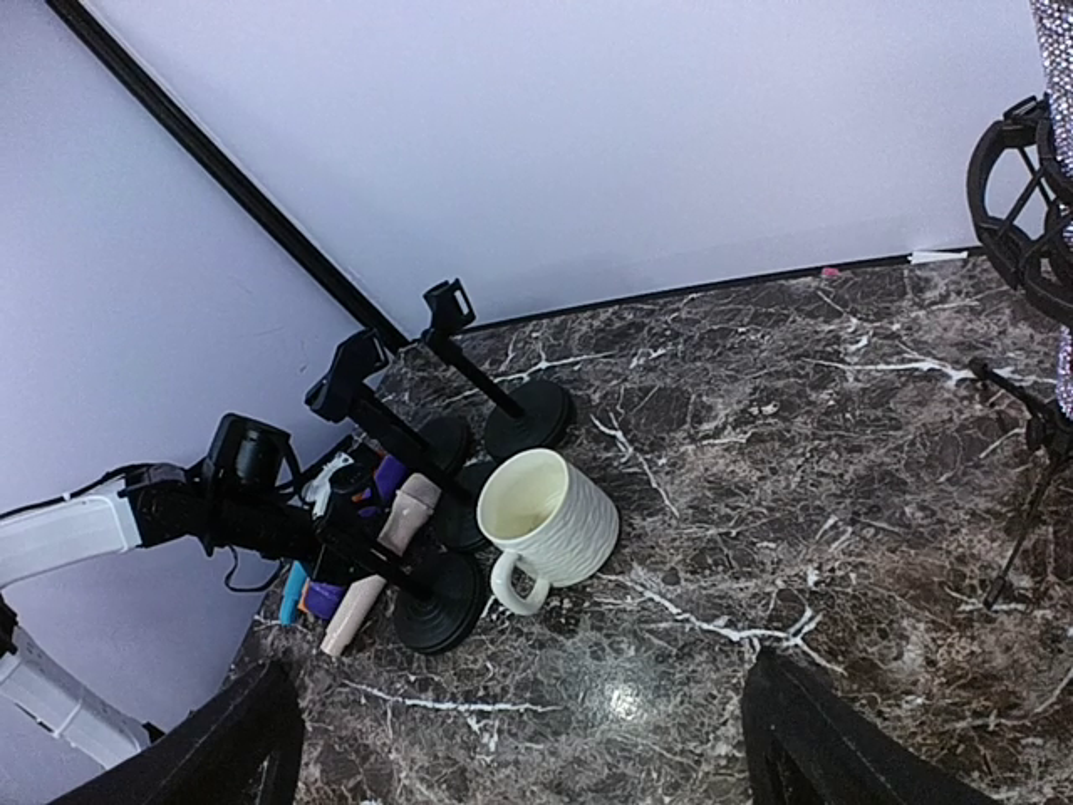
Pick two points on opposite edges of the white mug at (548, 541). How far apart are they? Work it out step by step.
Real size ~ 12.0 cm
Endpoints: (499, 468), (576, 582)
Size in the image = sqrt((576 - 499)**2 + (582 - 468)**2) = 138 px
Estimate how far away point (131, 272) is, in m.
0.682
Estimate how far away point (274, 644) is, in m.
0.673
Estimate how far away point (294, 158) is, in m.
0.727
